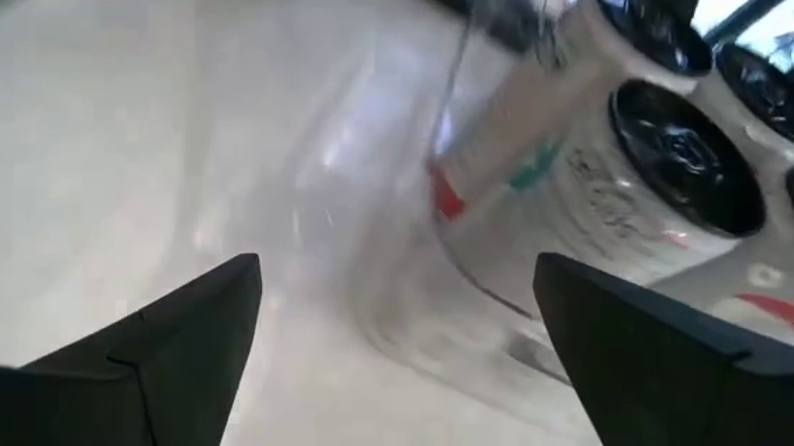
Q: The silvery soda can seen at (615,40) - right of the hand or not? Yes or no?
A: Yes.
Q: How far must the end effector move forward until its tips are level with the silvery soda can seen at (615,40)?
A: Approximately 2.6 inches.
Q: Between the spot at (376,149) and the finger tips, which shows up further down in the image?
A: The finger tips.
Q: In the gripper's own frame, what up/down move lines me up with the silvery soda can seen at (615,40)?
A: 2.0 inches up.
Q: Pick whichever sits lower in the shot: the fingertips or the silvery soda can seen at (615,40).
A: The fingertips.
